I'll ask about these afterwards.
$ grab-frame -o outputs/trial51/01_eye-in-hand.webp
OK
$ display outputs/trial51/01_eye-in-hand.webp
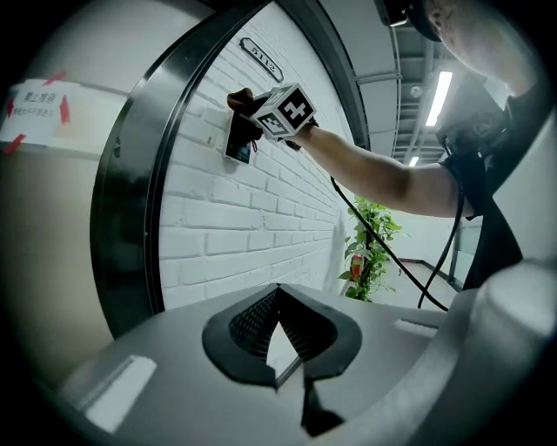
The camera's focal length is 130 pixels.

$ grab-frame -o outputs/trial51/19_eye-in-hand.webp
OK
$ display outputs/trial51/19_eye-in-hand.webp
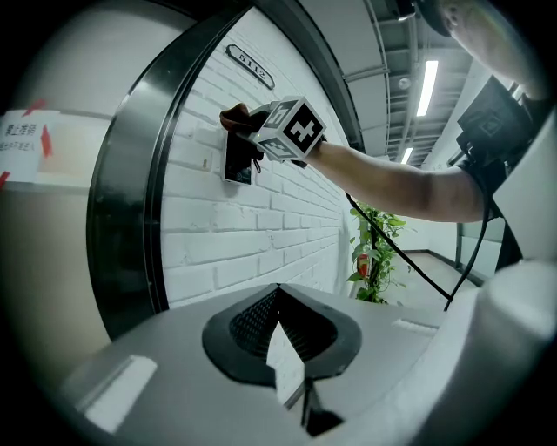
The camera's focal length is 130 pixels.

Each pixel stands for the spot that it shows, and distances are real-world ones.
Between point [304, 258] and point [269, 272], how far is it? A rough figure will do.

0.24 m

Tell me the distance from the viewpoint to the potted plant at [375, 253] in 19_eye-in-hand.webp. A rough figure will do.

0.99 m

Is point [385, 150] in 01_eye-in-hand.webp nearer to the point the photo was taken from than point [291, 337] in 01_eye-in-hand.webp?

No

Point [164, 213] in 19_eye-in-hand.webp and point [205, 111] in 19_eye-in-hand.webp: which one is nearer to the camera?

Point [164, 213] in 19_eye-in-hand.webp

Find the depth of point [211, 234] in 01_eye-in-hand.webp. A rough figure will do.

0.29 m

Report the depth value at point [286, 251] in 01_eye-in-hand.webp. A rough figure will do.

0.55 m

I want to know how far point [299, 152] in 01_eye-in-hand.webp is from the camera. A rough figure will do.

0.59 m

